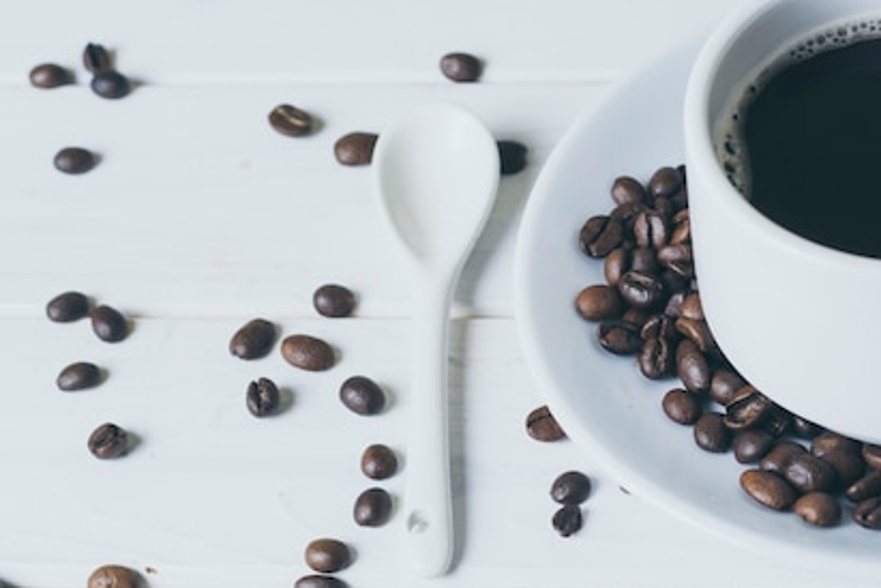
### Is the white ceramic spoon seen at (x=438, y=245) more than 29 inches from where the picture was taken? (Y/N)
N

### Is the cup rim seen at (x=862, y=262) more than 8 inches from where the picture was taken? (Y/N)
Y

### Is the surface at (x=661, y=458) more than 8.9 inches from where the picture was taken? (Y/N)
Y

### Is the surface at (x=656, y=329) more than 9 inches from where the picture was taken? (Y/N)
Y

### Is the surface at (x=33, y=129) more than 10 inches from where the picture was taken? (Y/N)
Y

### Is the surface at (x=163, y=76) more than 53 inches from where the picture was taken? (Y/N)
N

